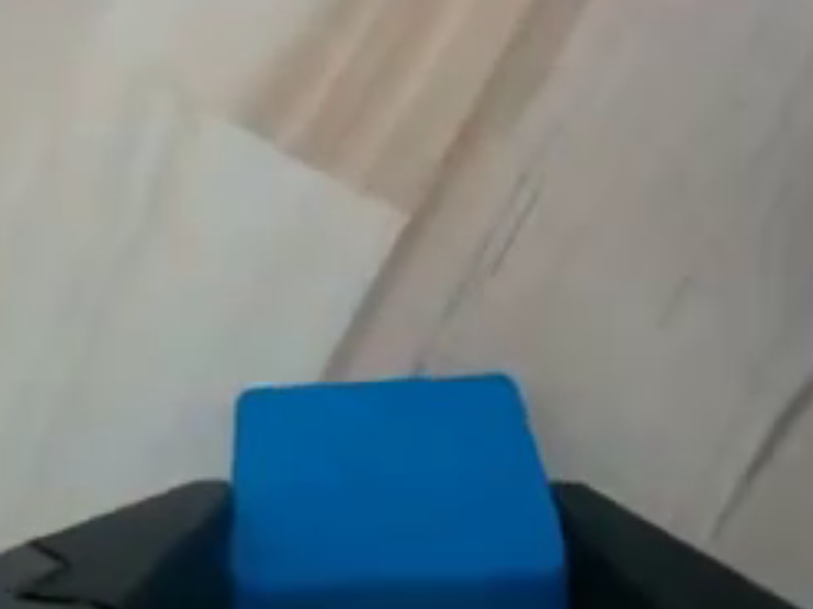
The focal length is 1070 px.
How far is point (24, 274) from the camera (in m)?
0.111
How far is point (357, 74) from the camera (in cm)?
11.1
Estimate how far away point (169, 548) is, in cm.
8.0
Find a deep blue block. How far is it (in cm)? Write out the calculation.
Position in the image: (399, 544)
Opposite edges: (236, 587), (565, 569)
Span in the image = √((565 - 236)² + (587 - 569)²) = 329 px
Actual span ≈ 2.7 cm
Depth = focal length × actual span / span in the image = 1070 × 2.7 / 329 = 8.8 cm
